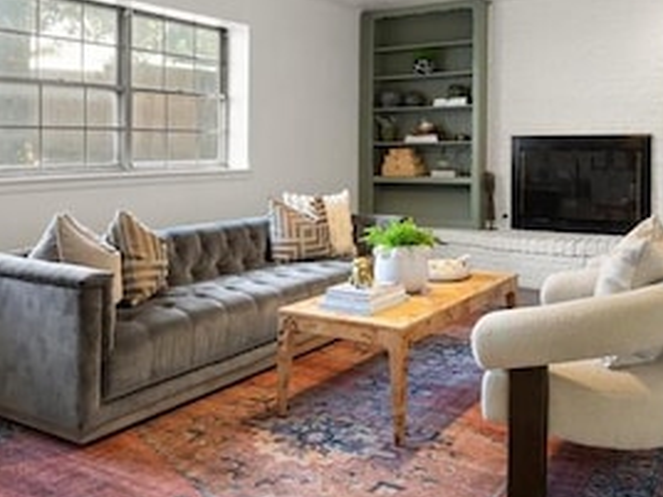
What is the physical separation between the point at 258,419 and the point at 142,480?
2.06ft

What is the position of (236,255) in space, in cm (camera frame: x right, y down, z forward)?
(-57, 2, 445)

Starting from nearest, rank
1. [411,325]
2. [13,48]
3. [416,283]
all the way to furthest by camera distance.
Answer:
[411,325] → [416,283] → [13,48]

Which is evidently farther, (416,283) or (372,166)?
(372,166)

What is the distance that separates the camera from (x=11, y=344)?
3162 millimetres

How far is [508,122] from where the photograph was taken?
6129 mm

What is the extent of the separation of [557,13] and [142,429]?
15.6ft

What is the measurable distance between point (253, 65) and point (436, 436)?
11.8ft

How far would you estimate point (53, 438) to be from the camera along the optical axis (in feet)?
10.2

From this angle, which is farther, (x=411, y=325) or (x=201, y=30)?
(x=201, y=30)

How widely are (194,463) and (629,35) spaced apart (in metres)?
4.76

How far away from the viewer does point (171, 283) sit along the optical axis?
13.1 feet

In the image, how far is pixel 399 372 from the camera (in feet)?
9.40

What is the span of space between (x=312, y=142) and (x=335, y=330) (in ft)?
11.5

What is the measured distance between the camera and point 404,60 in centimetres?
677

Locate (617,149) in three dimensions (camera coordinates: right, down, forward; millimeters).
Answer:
(2473, -852, 5527)

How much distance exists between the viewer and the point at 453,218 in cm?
661

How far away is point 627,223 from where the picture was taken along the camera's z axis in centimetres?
555

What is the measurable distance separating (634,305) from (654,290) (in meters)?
0.10

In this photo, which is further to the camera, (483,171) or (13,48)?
(483,171)

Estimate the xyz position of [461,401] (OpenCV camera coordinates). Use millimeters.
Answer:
(637, 708, 3303)

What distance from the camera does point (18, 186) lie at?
4.13 m

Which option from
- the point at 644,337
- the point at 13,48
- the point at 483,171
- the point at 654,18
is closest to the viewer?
the point at 644,337
